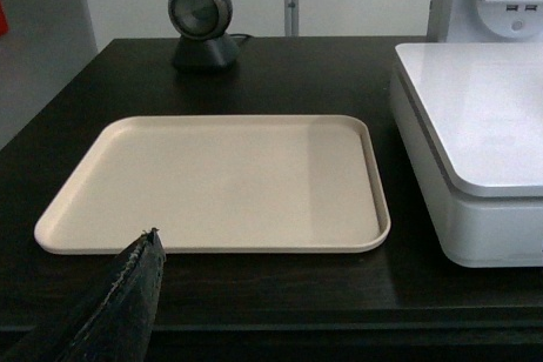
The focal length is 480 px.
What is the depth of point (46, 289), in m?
0.364
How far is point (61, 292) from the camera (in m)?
0.362
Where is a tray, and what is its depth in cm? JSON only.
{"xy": [222, 182], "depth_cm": 47.4}
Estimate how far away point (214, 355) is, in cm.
35.3
